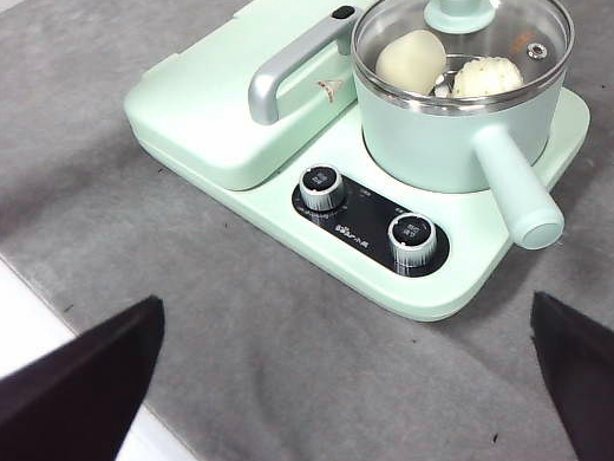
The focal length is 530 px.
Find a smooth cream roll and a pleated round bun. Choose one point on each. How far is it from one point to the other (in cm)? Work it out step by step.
Smooth cream roll: pixel (411, 59), depth ~ 41.7 cm
Pleated round bun: pixel (488, 78), depth ~ 38.6 cm
Gap across the image ~ 5.6 cm
Depth gap = 41.7 - 38.6 = 3.1 cm
Distance = sqrt(gap across the image**2 + depth gap**2) = sqrt(5.6**2 + 3.1**2) = 6.4 cm
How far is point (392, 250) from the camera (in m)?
0.366
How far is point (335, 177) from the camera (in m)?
0.404
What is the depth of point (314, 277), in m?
0.435
